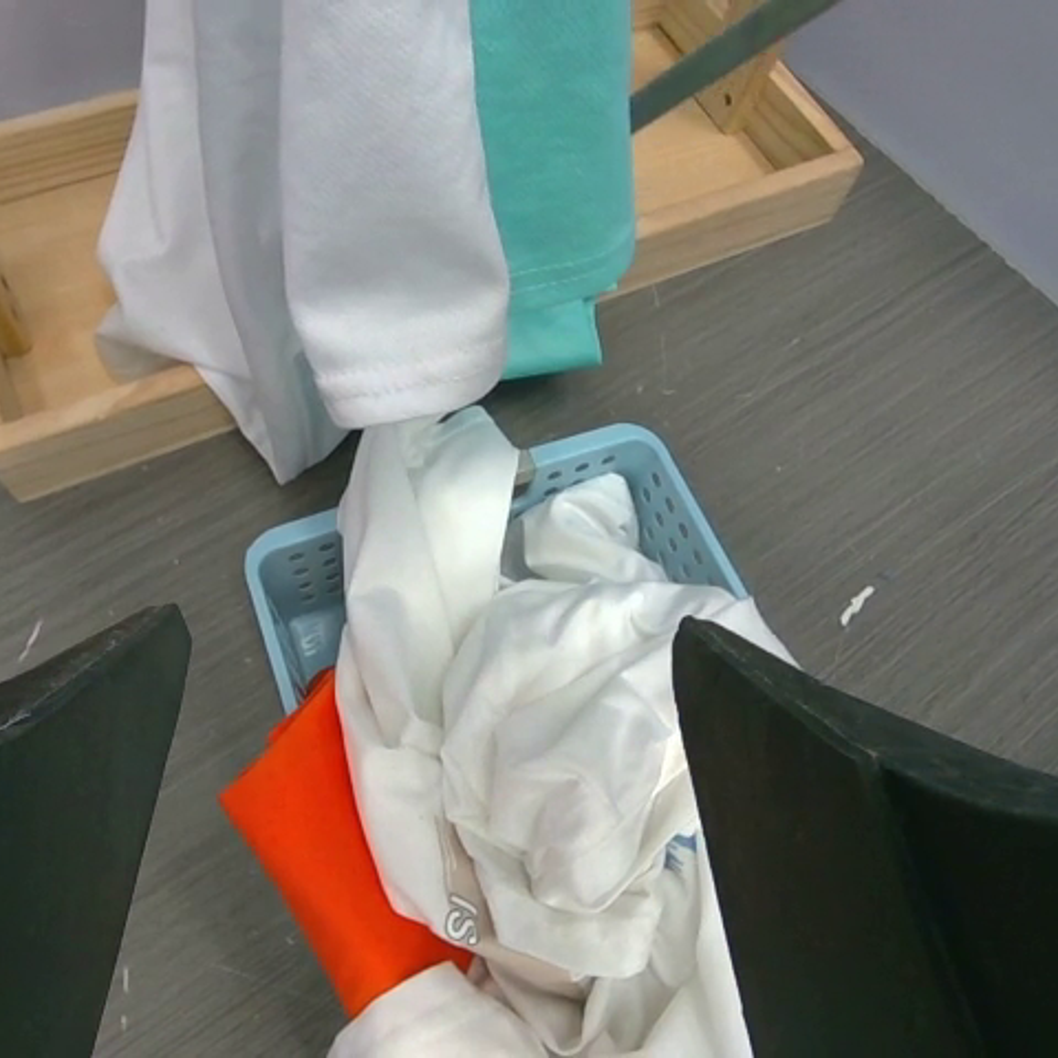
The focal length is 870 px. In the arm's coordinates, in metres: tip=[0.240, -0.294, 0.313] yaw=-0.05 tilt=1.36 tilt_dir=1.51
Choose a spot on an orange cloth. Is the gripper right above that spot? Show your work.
Orange cloth: at (320, 849)
Spot straight below the gripper: (404, 814)
Error right in the picture ≈ -0.030 m
Error up in the picture ≈ -0.013 m
Picture right, in the arm's axes = (cos(yaw), sin(yaw)) = (cos(-0.05), sin(-0.05)) = (0.999, -0.050)
Picture up, in the arm's axes = (-sin(yaw), cos(yaw)) = (0.050, 0.999)
Move = error right × picture right + error up × picture up = -0.030 × (0.999, -0.050) + (-0.013) × (0.050, 0.999) = (-0.031, -0.011) m
New position = tip + move = (0.240, -0.294) + (-0.031, -0.011) = (0.209, -0.305) m
Distance to move = √((-0.031)² + (-0.011)²) = 0.033 m
Lined up (within 0.02 m)? 0.033 ≥ 0.02, so no
